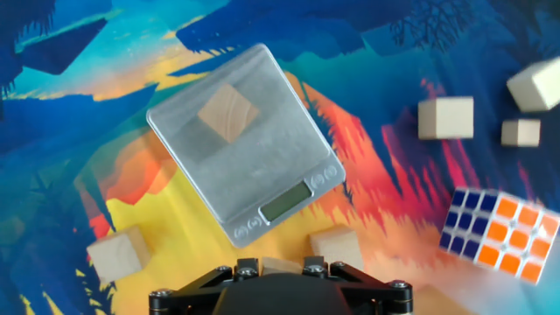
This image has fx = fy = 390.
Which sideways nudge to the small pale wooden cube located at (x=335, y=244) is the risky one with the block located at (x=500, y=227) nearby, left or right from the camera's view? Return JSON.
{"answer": "right"}
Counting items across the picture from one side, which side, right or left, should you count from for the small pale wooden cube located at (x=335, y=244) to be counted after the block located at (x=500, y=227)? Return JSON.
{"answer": "right"}
